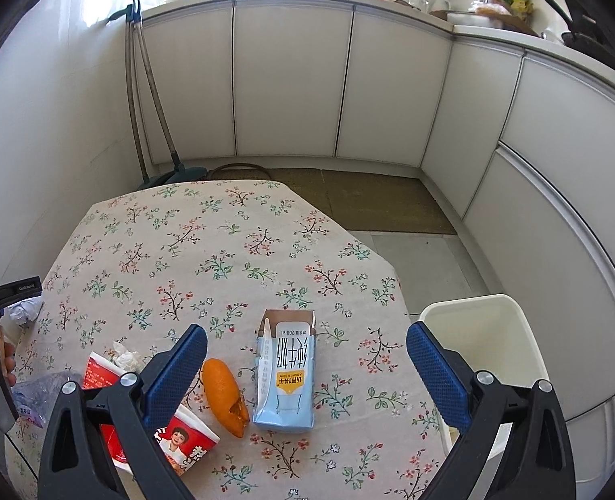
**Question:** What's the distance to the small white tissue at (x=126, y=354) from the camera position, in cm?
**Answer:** Approximately 19.8 centimeters

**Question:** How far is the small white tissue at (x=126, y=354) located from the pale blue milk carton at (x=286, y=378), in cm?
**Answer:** Approximately 17.6 centimeters

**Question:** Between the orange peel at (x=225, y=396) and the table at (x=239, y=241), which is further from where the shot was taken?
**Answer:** The table

